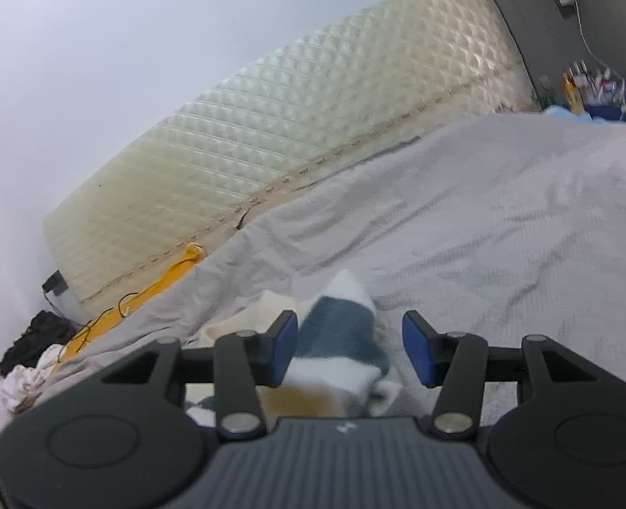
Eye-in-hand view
What distance is the grey bed sheet at (514, 232) from the camera at? In cm, please. Tell me briefly.
=> Around 44.2cm.
The quilted headboard at (294, 125): more than 200cm from the lens or not? Reply YES or NO.
=> NO
Compare the depth of point (585, 371) and point (286, 167). Which is farther? Tell me briefly.
=> Point (286, 167) is farther.
For this image, is the camera closer to point (281, 261) or not, when compared with point (538, 96)? Reply YES or NO.
=> YES
From the camera's point of view, which is nearer: point (299, 167) or point (398, 306)? Tell me briefly.
=> Point (398, 306) is in front.
Give me the depth of point (489, 23). In cm, please. Tell me briefly.
=> About 86.6cm.
Using depth, how far is the quilted headboard at (294, 125) from the grey bed sheet at (514, 232)? In cm, please. Tell me briefly.
=> Somewhere around 72.4cm.
